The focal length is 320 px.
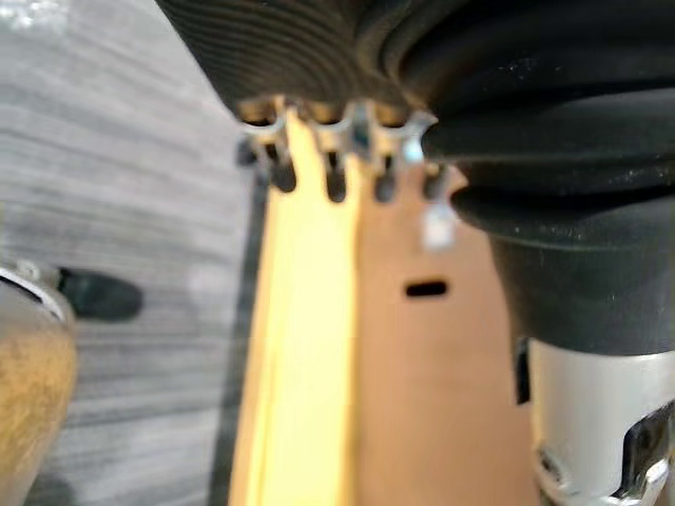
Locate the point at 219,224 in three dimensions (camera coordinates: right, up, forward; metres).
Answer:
(-0.245, 0.072, 0.611)

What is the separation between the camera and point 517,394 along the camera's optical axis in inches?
3.05

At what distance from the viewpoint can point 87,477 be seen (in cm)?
43.1

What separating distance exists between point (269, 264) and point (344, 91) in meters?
0.39

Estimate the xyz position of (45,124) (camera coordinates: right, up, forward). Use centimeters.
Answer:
(-43.5, 19.7, 45.6)

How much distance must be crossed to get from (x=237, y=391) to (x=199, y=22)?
615 mm

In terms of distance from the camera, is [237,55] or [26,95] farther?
[26,95]

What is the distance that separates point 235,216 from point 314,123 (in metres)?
0.54

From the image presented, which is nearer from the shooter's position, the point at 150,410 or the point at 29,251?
the point at 29,251

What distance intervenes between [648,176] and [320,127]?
0.395 feet

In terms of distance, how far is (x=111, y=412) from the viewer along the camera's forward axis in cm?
46.1

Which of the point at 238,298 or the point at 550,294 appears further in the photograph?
the point at 238,298

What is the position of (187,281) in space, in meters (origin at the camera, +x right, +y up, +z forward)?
(-0.281, -0.035, 0.557)

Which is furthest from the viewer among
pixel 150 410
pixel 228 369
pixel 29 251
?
pixel 228 369

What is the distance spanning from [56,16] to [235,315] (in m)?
0.55

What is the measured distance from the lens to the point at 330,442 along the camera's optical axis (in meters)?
0.46

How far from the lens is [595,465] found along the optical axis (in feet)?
0.21

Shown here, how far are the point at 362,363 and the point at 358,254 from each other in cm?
17.8

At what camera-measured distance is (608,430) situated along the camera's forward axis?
6.2 centimetres

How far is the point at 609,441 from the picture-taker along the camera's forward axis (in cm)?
6.2

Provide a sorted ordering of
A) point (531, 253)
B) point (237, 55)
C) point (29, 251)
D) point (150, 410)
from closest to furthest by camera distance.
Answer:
point (531, 253) → point (237, 55) → point (29, 251) → point (150, 410)

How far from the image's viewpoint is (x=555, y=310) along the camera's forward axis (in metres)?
0.06

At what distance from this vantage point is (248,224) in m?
0.65
